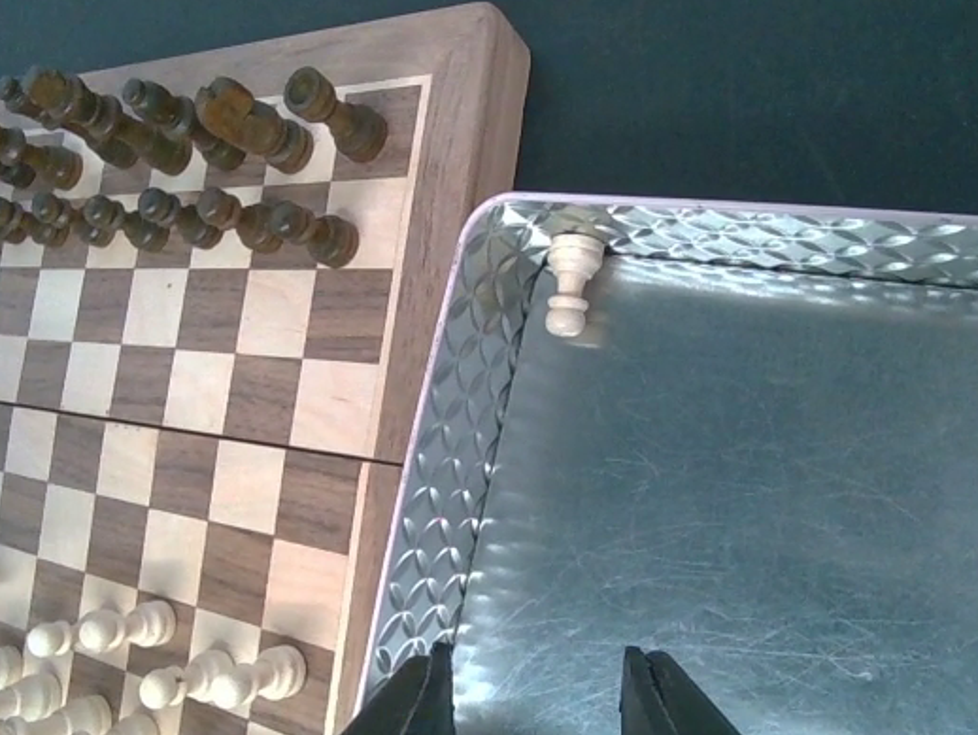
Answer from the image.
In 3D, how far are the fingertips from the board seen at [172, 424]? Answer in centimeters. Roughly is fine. Roughly 21 centimeters.
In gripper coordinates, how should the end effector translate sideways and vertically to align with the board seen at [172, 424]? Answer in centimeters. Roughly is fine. Left by 13 centimeters, then down by 4 centimeters.
